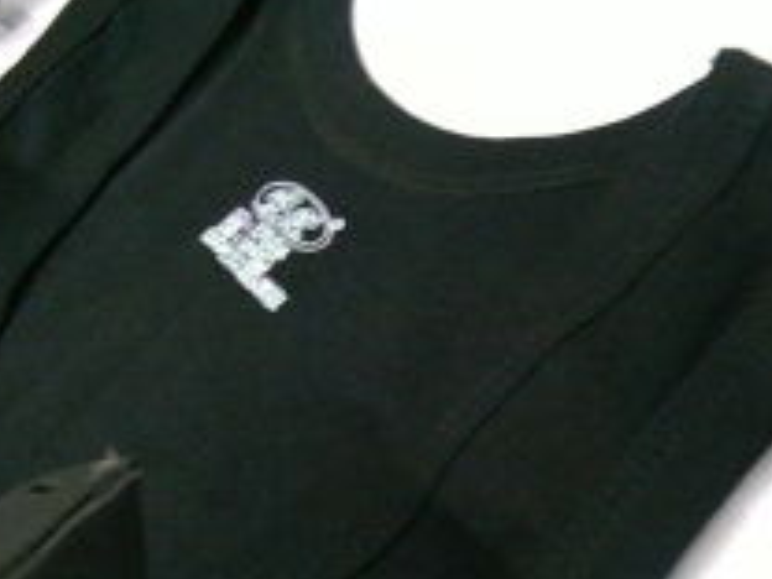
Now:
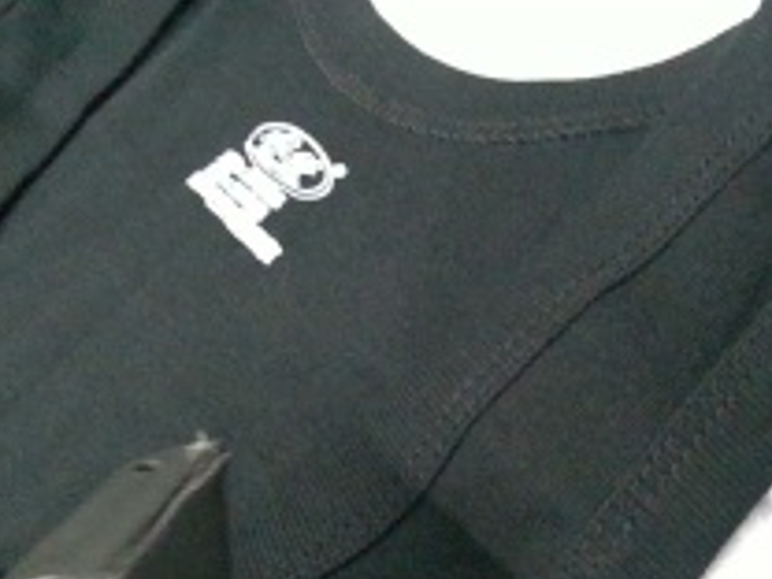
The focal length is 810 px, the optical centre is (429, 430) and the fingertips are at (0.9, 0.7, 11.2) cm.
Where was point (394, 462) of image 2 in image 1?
[388, 488]
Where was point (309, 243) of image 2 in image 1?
[312, 290]
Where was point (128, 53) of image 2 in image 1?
[146, 120]
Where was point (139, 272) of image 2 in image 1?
[158, 321]
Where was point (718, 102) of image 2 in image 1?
[675, 156]
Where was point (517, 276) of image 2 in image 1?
[497, 318]
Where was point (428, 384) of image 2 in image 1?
[418, 416]
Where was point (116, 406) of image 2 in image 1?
[140, 443]
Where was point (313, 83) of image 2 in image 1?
[313, 145]
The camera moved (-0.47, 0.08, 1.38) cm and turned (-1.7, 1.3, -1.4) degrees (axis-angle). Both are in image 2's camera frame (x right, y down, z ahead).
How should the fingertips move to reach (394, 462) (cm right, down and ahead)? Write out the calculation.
In image 1: (388, 488)
Lens distortion: small
Without the rotation = (388, 488) rotated by (1.7, -1.3, 1.4) degrees = (369, 463)
Shift in x = 369 − 394 = -25 px
Pixels from centre = 369 − 429 = -60 px
Depth = (focal length × move right − pixels from centre × move ahead) / shift = (810 × (-0.47) − (-60) × 1.38) / (-25) = (-380.7 − (-82.8)) / (-25) = -297.9 / (-25) = 11.9 cm
Right of the camera = (x − centre x) × depth / focal length = (394 − 429) × 11.9 / 810 = -0.5 cm
Down from the camera = (y − centre y) × depth / focal length = (462 − 430) × 11.9 / 810 = 0.5 cm
Offset = (right, down, depth) − fingertips = (-0.5, 0.5, 11.9) − (0.9, 0.7, 11.2) = (-1.4, -0.2, 0.7) cm
Is that point where the fingertips would close? maybe
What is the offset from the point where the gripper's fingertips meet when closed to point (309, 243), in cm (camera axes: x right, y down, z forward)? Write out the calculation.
In image 1: (312, 290)
Lens distortion: small, but the shift is too small to rely on once the turn is undone
Depth by eye ≈ 14.2 cm
Right of the camera = (x − centre x) × depth / focal length = (309 − 429) × 14.2 / 810 = -2.1 cm
Down from the camera = (y − centre y) × depth / focal length = (243 − 430) × 14.2 / 810 = -3.3 cm
Offset = (right, down, depth) − fingertips = (-2.1, -3.3, 14.2) − (0.9, 0.7, 11.2) = (-3.0, -4.0, 3.0) cm
Is that point where the fingertips would close? no
